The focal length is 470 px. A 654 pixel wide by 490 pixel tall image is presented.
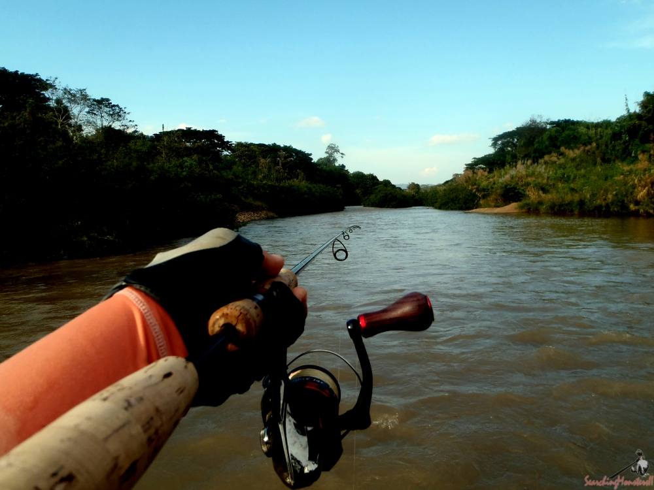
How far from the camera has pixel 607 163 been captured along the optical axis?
26.2m

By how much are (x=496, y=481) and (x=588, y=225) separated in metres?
15.0

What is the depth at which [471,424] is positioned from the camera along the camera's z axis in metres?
2.55

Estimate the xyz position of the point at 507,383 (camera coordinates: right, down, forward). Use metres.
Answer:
(1.18, 0.90, 3.04)

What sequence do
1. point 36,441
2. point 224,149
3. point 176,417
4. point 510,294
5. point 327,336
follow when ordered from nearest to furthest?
point 36,441
point 176,417
point 327,336
point 510,294
point 224,149

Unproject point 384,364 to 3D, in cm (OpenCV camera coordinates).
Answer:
(43, 88, 345)

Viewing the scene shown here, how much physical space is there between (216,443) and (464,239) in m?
11.2

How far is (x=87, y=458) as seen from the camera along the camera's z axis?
1.75ft

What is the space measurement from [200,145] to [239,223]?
2709cm

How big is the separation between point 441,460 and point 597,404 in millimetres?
1120

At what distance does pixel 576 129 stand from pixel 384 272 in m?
33.8

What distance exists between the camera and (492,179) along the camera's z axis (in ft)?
107

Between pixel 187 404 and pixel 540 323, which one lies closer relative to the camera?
pixel 187 404

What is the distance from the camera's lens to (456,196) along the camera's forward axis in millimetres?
35000

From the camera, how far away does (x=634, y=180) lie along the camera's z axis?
18344 mm

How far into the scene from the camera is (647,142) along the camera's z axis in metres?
23.0

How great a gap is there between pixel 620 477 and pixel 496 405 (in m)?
0.76

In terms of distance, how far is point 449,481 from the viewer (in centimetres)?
209

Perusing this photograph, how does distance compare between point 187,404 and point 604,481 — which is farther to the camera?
point 604,481

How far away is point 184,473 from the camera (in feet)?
7.28

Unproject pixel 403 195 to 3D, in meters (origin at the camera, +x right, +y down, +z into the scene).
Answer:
(8.83, -5.75, 53.56)

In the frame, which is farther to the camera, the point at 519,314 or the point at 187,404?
the point at 519,314

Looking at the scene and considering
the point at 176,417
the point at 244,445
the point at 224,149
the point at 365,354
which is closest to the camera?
the point at 176,417
